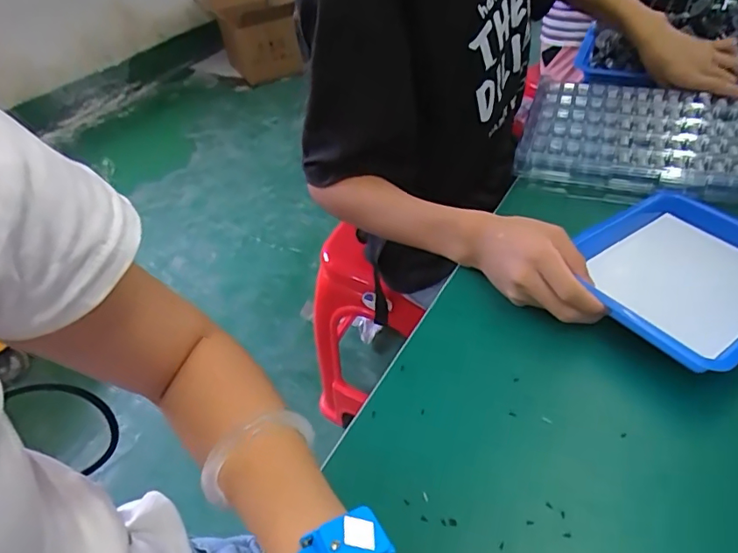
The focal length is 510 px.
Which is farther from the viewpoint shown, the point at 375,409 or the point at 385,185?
the point at 385,185

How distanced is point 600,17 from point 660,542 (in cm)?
79.3

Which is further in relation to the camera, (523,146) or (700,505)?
(523,146)

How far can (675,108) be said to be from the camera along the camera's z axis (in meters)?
0.630

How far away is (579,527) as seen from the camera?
33.0 cm

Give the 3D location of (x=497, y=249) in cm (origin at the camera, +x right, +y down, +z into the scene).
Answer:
(11.9, -2.5, 46.3)

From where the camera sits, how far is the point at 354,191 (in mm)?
562

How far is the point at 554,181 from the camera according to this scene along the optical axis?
0.584 m

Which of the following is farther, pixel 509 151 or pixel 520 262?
pixel 509 151

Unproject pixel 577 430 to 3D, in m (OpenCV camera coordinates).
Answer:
(0.159, 0.118, 0.377)

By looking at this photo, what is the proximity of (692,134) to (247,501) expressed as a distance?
2.095 feet

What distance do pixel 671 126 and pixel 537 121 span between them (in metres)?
0.166

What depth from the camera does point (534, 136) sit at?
2.031ft

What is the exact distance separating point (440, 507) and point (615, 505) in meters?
0.119

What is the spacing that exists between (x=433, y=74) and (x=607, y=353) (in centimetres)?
34.0

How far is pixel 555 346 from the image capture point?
0.427 metres

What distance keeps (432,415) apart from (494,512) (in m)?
0.088

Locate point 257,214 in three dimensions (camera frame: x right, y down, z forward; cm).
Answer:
(-36.8, -20.7, 174.4)

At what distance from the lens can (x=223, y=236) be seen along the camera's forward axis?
1.683 meters

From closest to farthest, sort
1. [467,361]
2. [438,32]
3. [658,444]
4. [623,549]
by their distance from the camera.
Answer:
1. [623,549]
2. [658,444]
3. [467,361]
4. [438,32]

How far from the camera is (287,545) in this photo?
26.5 centimetres

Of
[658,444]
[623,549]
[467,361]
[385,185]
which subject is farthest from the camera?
[385,185]

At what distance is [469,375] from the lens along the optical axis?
424 mm
